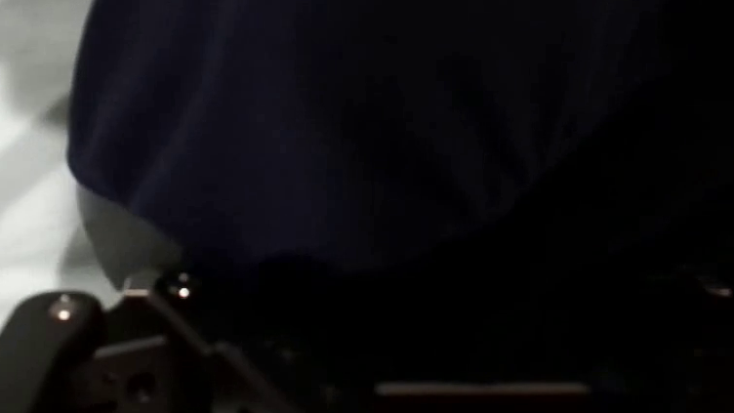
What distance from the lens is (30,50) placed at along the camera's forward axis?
16.7cm

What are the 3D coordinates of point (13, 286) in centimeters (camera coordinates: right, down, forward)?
(-8.3, 1.9, 16.1)

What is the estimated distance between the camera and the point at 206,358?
9.7 cm

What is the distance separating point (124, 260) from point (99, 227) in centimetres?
1.0

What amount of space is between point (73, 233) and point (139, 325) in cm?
6.2

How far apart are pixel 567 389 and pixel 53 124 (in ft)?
0.421

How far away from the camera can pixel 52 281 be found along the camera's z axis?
16.2cm

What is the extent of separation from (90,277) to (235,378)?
3.46 inches

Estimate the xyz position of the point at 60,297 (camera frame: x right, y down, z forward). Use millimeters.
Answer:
(-49, 15, 109)

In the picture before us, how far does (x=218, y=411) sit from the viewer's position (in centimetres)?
9.9

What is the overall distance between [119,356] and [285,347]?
0.030 m

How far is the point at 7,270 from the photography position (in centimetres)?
16.1

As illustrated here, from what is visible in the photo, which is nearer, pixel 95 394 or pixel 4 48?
pixel 95 394

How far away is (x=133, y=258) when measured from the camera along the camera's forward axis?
167 mm

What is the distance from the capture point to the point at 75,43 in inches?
6.65

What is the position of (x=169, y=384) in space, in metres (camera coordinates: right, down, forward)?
(-0.032, 0.029, 0.116)

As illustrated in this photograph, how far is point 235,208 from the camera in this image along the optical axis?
134 mm

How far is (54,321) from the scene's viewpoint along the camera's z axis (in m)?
0.104

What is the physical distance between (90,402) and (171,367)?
0.53 inches

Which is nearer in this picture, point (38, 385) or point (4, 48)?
point (38, 385)
